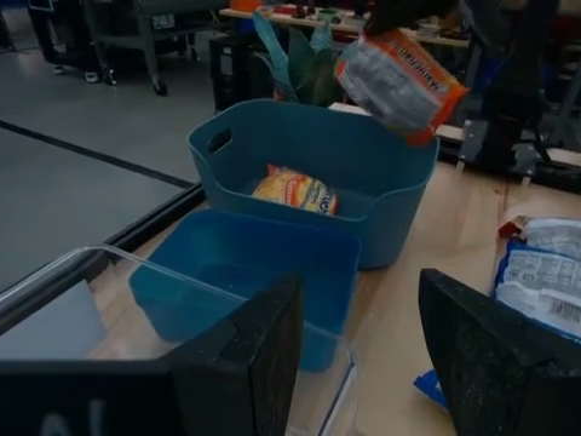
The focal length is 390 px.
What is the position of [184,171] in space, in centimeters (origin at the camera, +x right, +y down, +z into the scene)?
(-68.2, -30.3, 264.4)

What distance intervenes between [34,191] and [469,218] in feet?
8.381

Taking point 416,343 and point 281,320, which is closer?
point 281,320

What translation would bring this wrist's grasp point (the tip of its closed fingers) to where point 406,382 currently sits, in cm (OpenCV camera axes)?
(8.0, 12.4, 22.5)

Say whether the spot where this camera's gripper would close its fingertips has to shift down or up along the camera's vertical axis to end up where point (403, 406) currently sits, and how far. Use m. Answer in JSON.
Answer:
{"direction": "down", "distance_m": 0.136}

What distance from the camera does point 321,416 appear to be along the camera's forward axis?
309 mm

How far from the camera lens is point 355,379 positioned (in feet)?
1.092

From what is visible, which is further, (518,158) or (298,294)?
(518,158)

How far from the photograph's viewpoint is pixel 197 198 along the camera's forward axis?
0.565 m

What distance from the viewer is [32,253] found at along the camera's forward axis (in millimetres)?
1957

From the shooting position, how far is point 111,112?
3.468m

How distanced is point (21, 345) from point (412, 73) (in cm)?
43.2

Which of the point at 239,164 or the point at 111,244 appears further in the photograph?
the point at 239,164

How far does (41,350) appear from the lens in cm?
35.4

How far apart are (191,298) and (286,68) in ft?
1.252

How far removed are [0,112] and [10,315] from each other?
3.782 meters

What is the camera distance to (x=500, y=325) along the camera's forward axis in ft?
0.222

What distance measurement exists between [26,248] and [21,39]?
3.651m

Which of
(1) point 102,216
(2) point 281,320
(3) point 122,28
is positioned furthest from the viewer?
(3) point 122,28

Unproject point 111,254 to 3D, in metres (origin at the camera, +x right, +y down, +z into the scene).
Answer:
(-0.198, 0.042, 0.460)

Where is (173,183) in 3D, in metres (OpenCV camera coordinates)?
(-0.715, -0.213, 2.517)

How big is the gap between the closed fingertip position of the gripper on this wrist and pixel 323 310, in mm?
302

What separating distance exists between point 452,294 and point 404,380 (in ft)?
0.942

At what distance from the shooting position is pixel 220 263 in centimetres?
45.7

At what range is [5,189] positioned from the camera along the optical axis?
243.6 centimetres

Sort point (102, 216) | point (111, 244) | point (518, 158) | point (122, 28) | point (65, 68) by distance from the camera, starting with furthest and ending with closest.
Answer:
1. point (65, 68)
2. point (122, 28)
3. point (102, 216)
4. point (518, 158)
5. point (111, 244)

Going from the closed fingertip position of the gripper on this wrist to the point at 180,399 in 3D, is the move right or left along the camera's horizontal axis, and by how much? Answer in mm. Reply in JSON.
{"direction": "left", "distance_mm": 32}
